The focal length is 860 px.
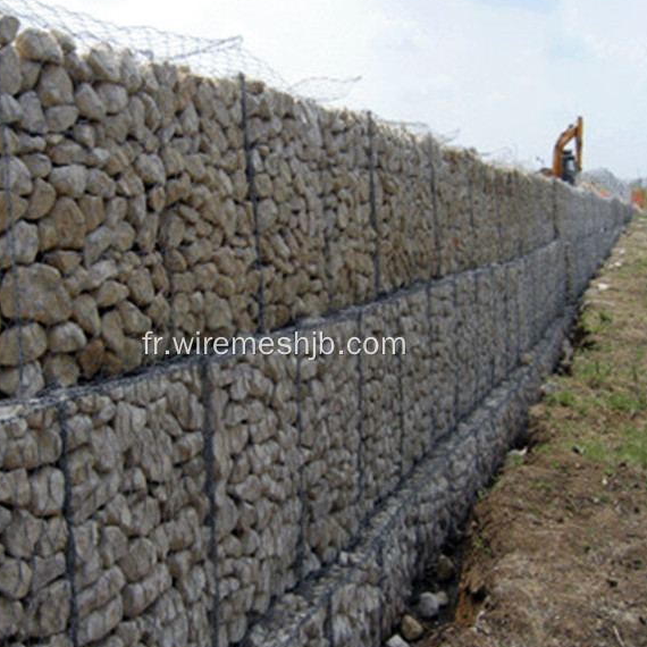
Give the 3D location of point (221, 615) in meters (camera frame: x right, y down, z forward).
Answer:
(-0.61, 1.76, 5.14)

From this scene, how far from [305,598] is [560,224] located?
16.2 metres

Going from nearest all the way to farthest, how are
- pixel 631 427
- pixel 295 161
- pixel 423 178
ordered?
1. pixel 295 161
2. pixel 423 178
3. pixel 631 427

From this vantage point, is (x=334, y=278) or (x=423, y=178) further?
(x=423, y=178)

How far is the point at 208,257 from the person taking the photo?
5196mm

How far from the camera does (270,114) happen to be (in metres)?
6.01

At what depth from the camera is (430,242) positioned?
33.2 ft

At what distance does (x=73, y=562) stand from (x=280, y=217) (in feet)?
10.4

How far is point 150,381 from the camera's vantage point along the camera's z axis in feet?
14.5

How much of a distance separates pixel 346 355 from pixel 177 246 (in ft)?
8.78

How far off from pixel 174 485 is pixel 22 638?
132cm

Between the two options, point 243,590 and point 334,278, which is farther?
point 334,278

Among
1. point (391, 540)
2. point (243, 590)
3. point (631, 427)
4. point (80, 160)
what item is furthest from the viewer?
point (631, 427)

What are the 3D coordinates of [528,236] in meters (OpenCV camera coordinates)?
(3.84, -1.63, 16.55)

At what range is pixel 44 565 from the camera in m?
3.63

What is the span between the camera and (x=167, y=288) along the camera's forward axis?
4804 millimetres

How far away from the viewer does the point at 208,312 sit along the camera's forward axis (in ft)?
17.2

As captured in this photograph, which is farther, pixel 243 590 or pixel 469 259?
pixel 469 259

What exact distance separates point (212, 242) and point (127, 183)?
1.00 m

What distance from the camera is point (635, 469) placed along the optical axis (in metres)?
10.0

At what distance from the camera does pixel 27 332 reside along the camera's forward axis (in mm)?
3765

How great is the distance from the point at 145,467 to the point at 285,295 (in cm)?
231

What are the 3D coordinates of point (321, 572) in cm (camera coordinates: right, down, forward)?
(-1, 190, 657)
